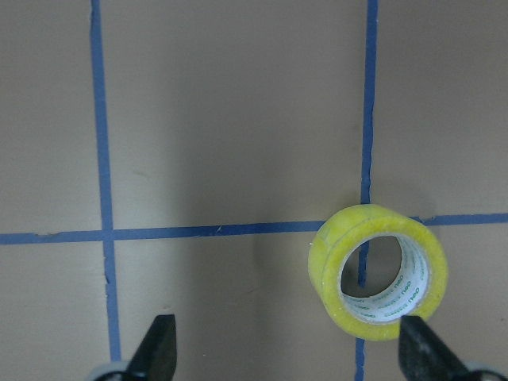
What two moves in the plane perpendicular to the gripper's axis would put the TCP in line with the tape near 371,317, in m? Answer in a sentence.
The gripper should go 0.088 m to the right and 0.073 m down.
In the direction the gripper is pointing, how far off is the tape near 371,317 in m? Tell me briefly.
0.160 m more.
